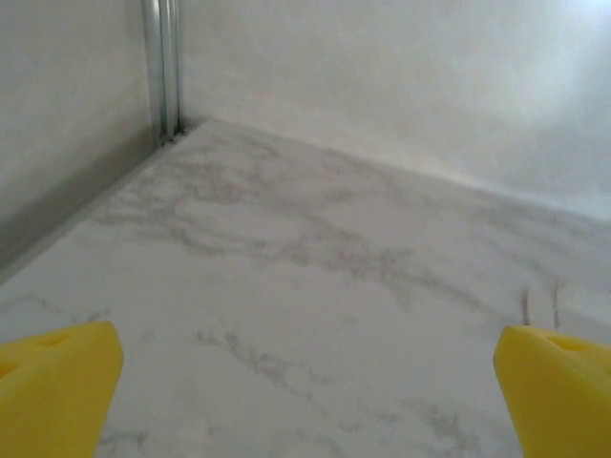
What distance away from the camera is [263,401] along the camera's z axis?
22.5 centimetres

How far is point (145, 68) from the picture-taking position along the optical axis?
1.481 ft

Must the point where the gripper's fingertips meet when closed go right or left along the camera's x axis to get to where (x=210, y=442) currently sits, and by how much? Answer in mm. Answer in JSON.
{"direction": "left", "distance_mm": 52}

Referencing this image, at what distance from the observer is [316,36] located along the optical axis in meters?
0.429

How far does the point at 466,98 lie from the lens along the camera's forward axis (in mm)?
430

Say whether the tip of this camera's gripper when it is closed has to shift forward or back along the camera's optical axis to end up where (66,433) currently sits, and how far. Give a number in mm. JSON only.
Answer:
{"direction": "back", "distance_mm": 20}

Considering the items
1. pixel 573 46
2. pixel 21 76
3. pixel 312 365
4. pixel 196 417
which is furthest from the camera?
pixel 573 46

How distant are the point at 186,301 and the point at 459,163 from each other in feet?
1.239

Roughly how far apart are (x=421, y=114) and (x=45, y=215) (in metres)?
0.423

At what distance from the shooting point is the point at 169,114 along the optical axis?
50.5 centimetres

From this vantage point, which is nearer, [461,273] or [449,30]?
[461,273]

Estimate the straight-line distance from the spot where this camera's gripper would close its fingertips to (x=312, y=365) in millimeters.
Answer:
166

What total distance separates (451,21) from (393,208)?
0.205m

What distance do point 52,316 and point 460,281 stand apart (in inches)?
12.74

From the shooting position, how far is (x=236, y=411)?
217mm

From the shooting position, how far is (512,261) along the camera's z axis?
37.5 cm

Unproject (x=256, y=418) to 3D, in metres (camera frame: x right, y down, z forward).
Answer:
(-0.028, 0.111, 0.216)

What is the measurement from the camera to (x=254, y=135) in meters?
0.502

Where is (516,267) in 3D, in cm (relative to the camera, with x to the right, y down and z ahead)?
(21.0, 4.0, 36.9)

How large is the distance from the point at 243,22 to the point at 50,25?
20.6cm

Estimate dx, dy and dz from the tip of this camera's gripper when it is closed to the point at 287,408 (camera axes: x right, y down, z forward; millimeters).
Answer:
(-11, 79, 128)

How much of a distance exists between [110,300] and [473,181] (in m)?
0.437

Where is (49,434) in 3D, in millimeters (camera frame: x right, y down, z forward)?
(-49, 40, 71)

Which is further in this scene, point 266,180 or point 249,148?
point 249,148

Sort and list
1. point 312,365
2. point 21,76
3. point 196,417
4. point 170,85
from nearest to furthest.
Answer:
1. point 196,417
2. point 312,365
3. point 21,76
4. point 170,85

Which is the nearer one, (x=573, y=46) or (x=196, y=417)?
(x=196, y=417)

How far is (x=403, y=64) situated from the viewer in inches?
16.71
